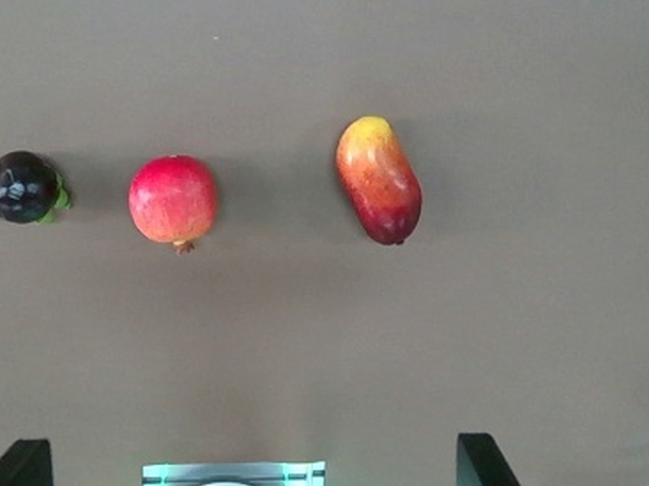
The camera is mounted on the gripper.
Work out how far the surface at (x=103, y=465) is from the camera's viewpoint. ~73.3cm
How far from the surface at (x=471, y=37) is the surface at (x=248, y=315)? ~34.2cm
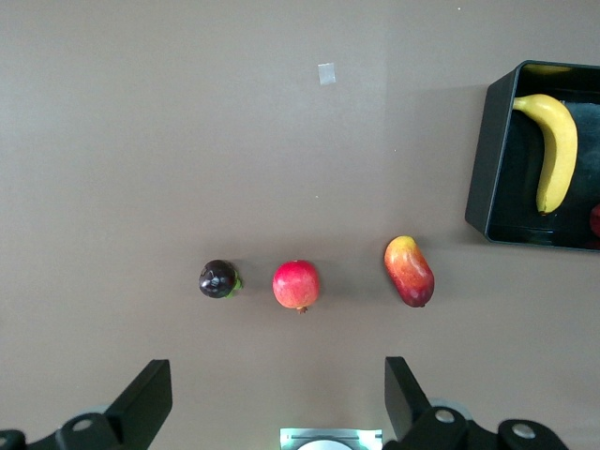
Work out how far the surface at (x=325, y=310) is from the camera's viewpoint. ~64.1cm
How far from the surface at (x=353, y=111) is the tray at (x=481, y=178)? ~22.0cm
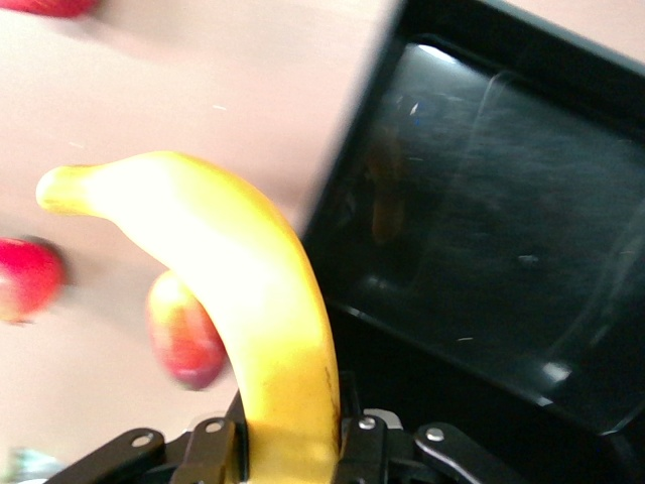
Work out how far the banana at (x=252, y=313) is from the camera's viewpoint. ~11.2cm
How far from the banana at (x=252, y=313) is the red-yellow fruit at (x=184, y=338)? ~25.8cm
